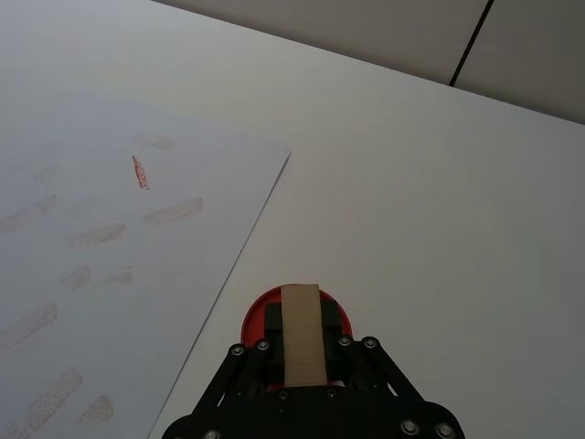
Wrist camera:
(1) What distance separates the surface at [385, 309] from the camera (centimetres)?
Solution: 23.5 centimetres
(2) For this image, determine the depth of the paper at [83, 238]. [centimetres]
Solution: 24.5 centimetres
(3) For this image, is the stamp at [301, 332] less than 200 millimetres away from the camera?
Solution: Yes
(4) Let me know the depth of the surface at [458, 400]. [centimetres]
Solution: 20.7 centimetres
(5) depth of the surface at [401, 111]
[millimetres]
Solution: 342 millimetres
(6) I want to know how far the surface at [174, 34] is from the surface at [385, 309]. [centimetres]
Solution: 35.5 centimetres
